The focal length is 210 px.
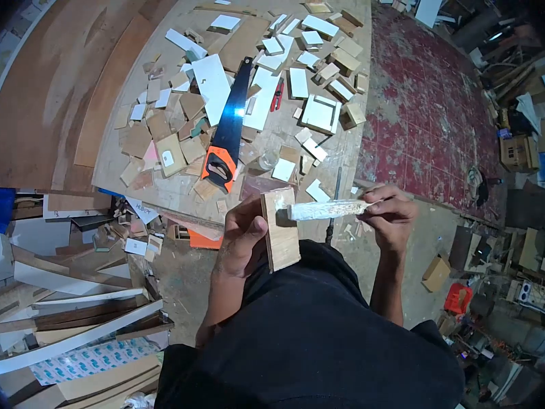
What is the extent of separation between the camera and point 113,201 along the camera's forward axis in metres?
1.37

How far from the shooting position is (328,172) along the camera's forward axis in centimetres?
78.5

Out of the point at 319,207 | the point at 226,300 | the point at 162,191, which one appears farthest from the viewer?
the point at 162,191

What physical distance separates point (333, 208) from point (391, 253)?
6.27 inches

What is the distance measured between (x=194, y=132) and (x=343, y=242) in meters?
1.30

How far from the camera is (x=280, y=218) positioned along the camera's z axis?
25.1cm

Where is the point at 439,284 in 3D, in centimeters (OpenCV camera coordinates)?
(179.0, 82.8, 157.7)

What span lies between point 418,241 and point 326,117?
1594mm

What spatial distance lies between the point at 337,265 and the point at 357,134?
1.921 feet

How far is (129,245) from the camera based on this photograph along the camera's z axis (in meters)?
1.34

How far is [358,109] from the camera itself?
742 millimetres

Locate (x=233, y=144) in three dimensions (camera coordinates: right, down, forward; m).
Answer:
(-0.139, -0.215, 0.724)

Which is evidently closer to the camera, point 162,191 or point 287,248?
point 287,248

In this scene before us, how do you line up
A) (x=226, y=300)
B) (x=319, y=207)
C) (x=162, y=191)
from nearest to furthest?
(x=319, y=207) → (x=226, y=300) → (x=162, y=191)

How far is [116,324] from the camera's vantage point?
103.2 centimetres

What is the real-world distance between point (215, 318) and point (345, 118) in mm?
832

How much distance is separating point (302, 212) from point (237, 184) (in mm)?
555

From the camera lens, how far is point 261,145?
0.76 metres

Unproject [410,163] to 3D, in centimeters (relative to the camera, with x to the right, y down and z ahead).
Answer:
(115.6, -35.0, 146.1)

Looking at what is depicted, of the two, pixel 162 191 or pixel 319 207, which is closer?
pixel 319 207

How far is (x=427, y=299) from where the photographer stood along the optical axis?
63.98 inches

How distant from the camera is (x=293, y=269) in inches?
15.48

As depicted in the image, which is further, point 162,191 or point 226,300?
point 162,191
